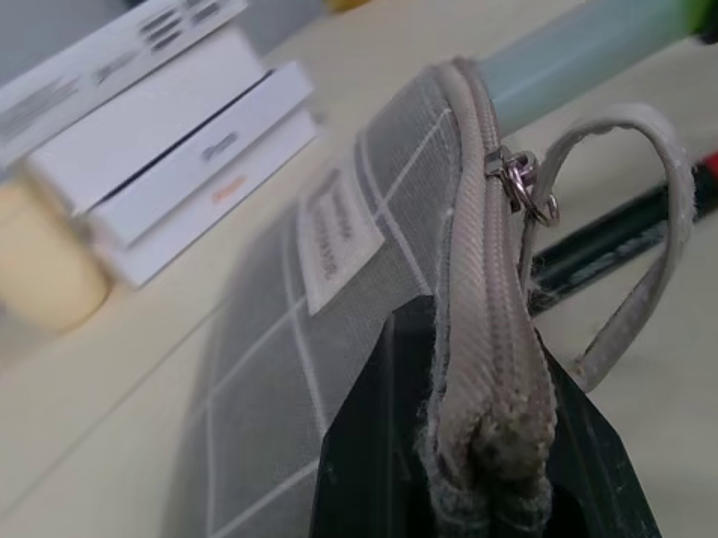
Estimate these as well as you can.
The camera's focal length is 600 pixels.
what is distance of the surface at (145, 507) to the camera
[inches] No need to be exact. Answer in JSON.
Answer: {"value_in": 8}
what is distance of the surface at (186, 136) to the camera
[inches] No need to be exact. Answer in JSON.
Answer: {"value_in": 15}
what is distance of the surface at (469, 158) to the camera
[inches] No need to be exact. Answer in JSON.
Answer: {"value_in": 4}
